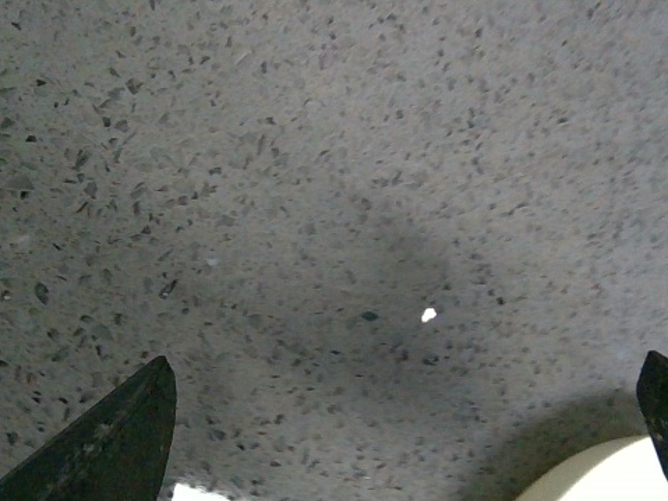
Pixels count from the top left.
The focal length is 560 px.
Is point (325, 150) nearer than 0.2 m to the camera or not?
Yes

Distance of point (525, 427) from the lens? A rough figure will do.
0.16 m

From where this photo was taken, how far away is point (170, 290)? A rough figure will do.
0.12 m

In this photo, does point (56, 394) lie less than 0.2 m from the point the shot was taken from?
Yes

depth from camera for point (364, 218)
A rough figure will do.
0.14 m

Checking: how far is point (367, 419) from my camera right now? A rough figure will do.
0.14 m

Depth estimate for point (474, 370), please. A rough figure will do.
0.15 m

